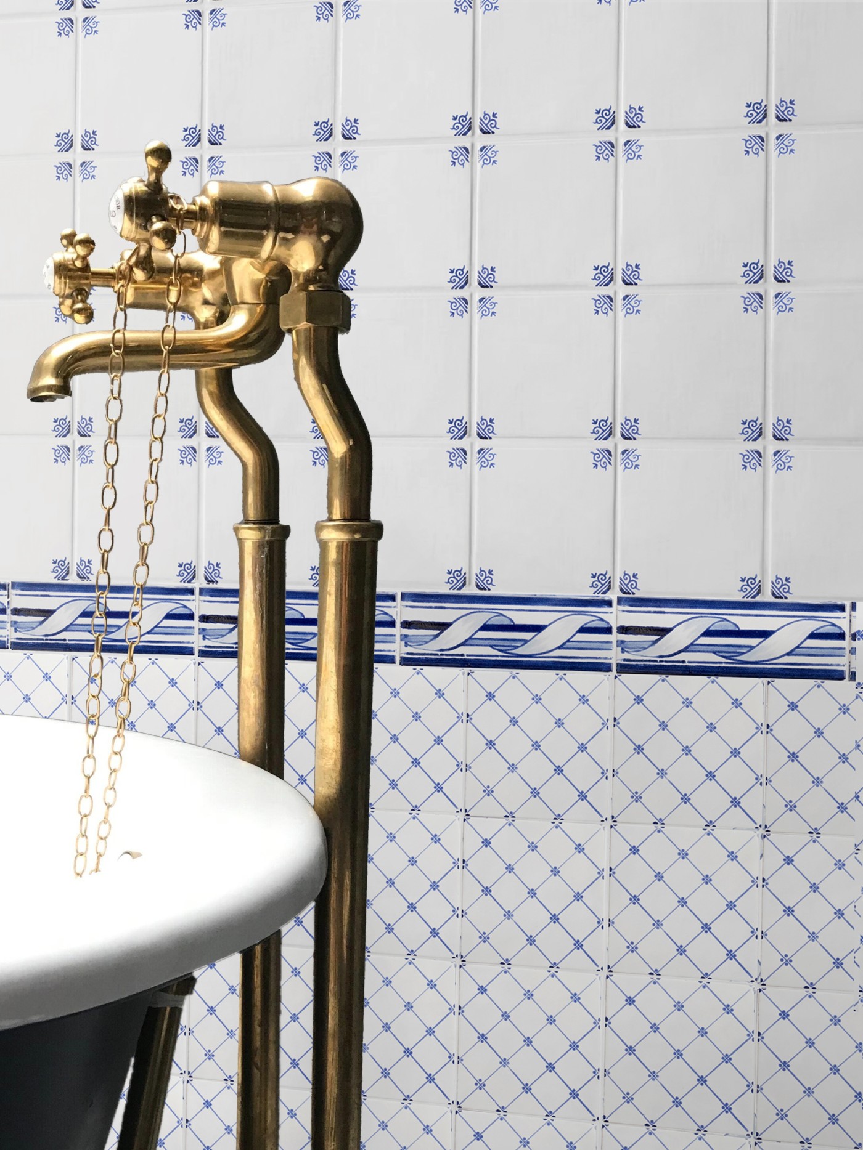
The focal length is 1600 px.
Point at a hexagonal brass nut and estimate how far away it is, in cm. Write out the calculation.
Location: (315, 310)
Edges: (278, 310), (350, 310)
Apparent span = 350 - 278 = 72 px
True span: about 4.5 cm
Distance = focal length * true span / apparent span = 1600 * 4.5 / 72 = 100.0 cm
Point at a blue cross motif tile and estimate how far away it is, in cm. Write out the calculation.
Location: (685, 902)
Edges: (611, 833), (756, 973)
Apparent span = sqrt((756 - 611)^2 + (973 - 833)^2) = 202 px
True span: about 17.2 cm
Distance = focal length * true span / apparent span = 1600 * 17.2 / 202 = 136.2 cm
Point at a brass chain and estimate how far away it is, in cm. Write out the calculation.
Location: (139, 567)
Edges: (94, 871), (176, 254)
Apparent span = sqrt((176 - 94)^2 + (871 - 254)^2) = 622 px
True span: about 46.8 cm
Distance = focal length * true span / apparent span = 1600 * 46.8 / 622 = 120.4 cm
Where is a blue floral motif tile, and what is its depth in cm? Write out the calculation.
Location: (732, 639)
Edges: (617, 634), (845, 640)
Apparent span = sqrt((845 - 617)^2 + (640 - 634)^2) = 228 px
True span: about 19.3 cm
Distance = focal length * true span / apparent span = 1600 * 19.3 / 228 = 135.4 cm
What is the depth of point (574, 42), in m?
1.351
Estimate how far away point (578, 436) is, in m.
1.367
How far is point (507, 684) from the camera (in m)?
1.380
